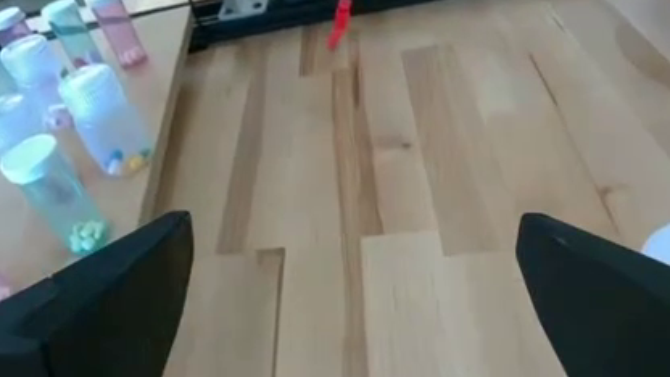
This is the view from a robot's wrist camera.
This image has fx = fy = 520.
Which side of the pink bottle at (103, 0) do I put my fingers on to slide it closer to the gripper, right or left, in the camera view?
left
Reading the picture as a north-up map, is the pink bottle at (103, 0) further south than the white cap at (24, 163)?
no
If a tool sits on the right side of the pink bottle at (103, 0) in the camera's view and pushes it sideways, will the pink bottle at (103, 0) move away from the gripper?
yes
